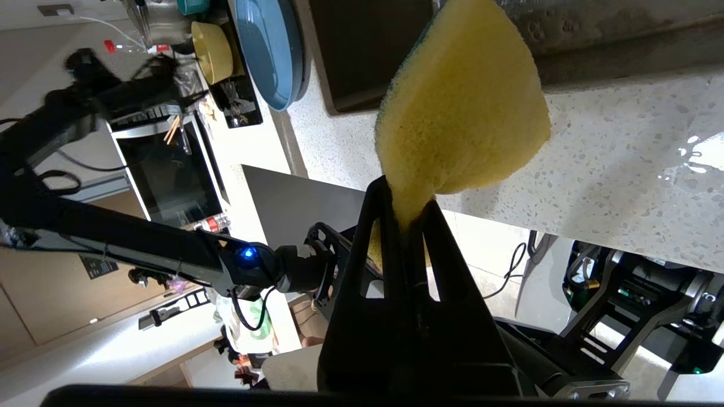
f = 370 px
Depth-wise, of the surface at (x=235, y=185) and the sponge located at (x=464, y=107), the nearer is the sponge located at (x=464, y=107).
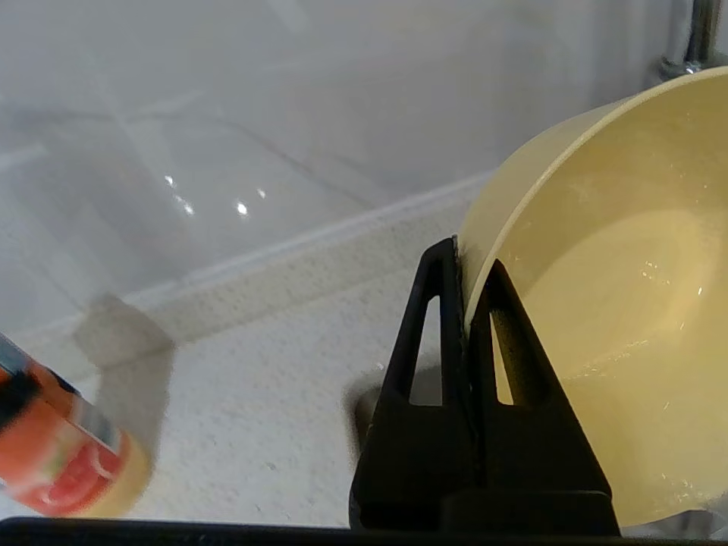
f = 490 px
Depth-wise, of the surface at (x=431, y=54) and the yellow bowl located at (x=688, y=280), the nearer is the yellow bowl located at (x=688, y=280).
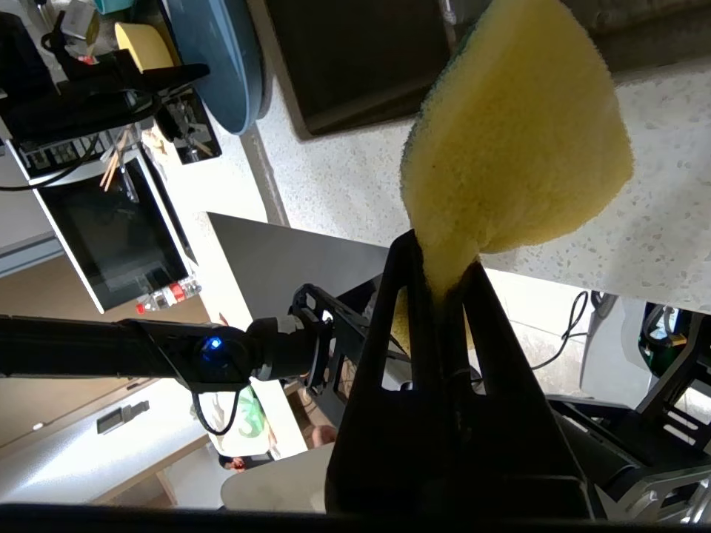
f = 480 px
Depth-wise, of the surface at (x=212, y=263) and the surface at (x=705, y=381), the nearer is the surface at (x=705, y=381).
